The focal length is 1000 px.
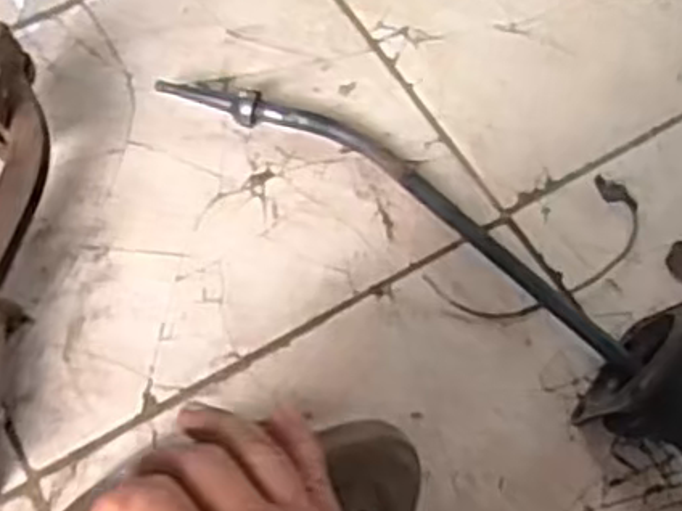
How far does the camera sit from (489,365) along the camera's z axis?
0.754m

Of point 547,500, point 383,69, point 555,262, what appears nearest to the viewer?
point 547,500

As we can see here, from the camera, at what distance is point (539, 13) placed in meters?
0.873

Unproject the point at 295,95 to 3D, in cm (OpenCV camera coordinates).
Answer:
(-3.8, -13.8, 86.4)

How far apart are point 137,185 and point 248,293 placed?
137mm

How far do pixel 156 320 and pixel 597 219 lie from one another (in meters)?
0.352

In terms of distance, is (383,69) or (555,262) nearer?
(555,262)

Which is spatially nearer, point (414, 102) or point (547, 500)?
point (547, 500)

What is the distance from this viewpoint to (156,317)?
78.4cm

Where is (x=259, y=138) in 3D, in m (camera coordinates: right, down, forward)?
(-0.066, -0.098, 0.844)

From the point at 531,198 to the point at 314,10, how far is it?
10.52 inches

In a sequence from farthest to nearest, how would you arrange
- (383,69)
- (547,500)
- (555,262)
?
(383,69) → (555,262) → (547,500)

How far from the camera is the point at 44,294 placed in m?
0.800

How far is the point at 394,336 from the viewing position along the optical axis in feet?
2.518

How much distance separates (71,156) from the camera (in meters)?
0.851

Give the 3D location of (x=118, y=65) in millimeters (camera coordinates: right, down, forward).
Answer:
(-192, -166, 888)

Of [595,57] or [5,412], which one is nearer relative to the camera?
[5,412]

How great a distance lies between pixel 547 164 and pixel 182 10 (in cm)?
35.9

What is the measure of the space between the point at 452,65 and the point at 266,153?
17.9cm

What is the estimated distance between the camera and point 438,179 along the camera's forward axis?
819mm

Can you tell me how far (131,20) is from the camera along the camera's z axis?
0.911 meters

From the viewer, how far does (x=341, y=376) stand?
0.756 metres

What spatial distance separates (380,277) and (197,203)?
0.163 m
